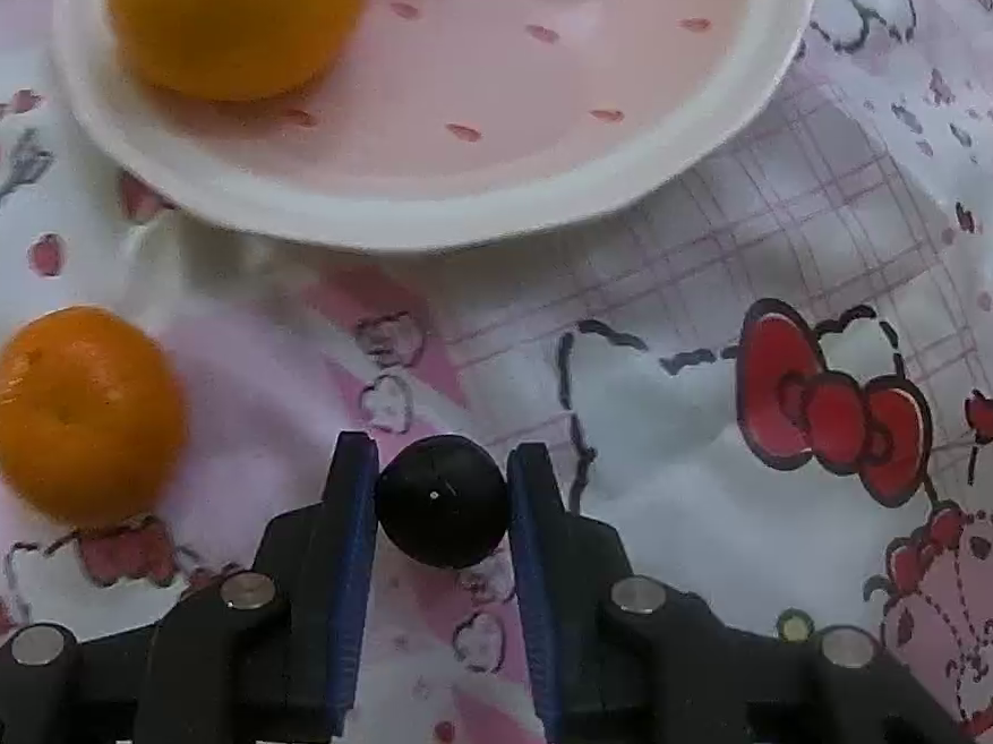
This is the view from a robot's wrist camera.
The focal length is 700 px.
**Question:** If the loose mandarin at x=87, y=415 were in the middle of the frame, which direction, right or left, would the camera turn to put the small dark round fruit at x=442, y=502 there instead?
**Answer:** Right.

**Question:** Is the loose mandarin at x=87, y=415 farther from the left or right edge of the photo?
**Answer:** Right.

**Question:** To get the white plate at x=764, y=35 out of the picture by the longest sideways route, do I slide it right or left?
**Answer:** Left.

